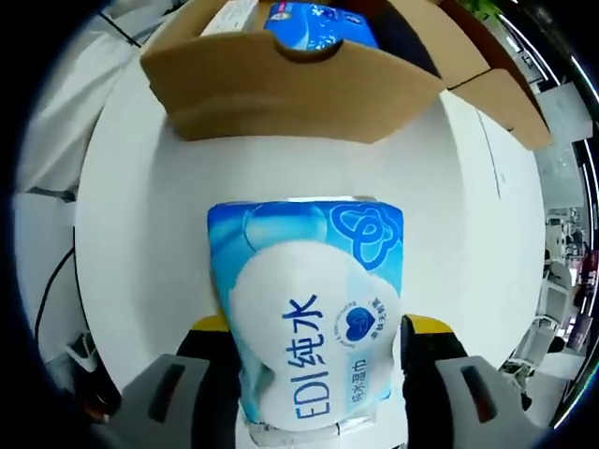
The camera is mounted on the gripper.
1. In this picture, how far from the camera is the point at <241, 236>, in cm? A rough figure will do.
8 centimeters
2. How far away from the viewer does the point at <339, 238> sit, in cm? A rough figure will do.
9 centimeters
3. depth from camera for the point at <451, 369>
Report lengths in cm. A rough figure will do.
4 centimeters
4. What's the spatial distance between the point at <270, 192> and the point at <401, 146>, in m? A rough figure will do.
0.13 meters
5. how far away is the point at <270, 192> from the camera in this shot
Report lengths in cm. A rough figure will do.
14 centimeters
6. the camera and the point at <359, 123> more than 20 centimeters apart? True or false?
false
